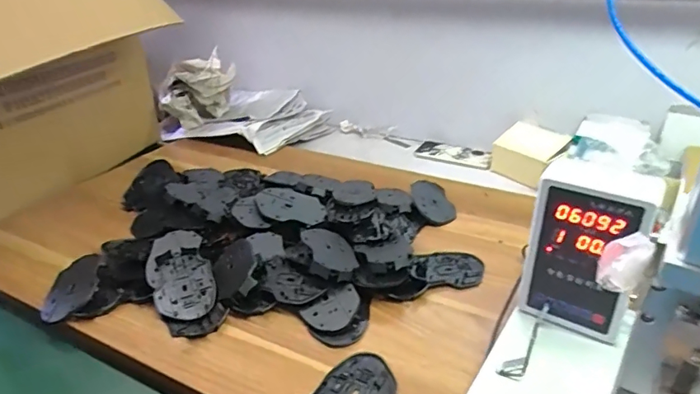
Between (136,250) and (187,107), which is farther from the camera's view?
(187,107)

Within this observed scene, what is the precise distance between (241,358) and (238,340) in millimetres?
30

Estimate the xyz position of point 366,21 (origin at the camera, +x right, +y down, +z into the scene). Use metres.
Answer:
(0.043, -0.458, 1.272)

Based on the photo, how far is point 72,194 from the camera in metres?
0.887

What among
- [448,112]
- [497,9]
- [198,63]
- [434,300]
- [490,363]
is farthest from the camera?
[448,112]

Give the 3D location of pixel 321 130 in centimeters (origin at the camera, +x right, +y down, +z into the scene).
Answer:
(-7.2, -16.6, 121.4)

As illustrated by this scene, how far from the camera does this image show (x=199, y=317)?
60.3 centimetres

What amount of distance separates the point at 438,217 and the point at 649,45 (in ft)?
1.618

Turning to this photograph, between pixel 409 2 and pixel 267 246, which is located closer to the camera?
pixel 267 246

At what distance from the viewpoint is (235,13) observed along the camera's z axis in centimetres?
108.9

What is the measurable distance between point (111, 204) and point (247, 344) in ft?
1.430

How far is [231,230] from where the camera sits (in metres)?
0.729

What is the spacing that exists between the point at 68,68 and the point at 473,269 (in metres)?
0.758

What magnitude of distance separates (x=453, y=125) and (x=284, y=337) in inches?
43.51

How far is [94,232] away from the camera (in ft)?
2.622

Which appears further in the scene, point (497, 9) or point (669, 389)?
point (497, 9)

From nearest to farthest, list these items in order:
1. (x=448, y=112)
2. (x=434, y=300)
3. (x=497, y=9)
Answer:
(x=434, y=300) → (x=497, y=9) → (x=448, y=112)

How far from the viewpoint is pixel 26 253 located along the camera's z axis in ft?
2.417

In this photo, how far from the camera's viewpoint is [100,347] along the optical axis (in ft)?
1.899

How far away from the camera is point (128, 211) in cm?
82.6

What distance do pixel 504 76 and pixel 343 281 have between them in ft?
3.321

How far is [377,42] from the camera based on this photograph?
1340mm

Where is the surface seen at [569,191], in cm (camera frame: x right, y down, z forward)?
(22.4, -0.5, 49.7)
